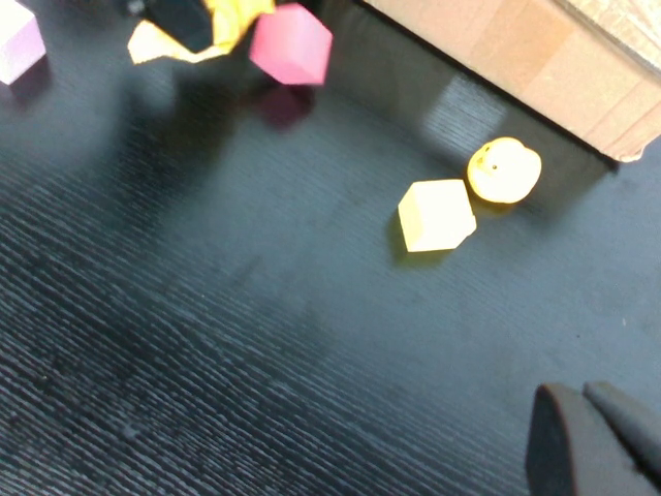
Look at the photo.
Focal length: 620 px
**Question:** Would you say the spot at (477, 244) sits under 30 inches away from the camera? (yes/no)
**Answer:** Yes.

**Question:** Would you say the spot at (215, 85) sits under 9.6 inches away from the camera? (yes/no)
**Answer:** No.

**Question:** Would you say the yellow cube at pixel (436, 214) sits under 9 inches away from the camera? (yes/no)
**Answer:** No.

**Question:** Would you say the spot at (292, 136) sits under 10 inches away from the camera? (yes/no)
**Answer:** No.

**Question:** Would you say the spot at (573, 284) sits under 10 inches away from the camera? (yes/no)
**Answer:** No.

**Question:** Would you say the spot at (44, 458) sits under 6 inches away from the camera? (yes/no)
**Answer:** No.

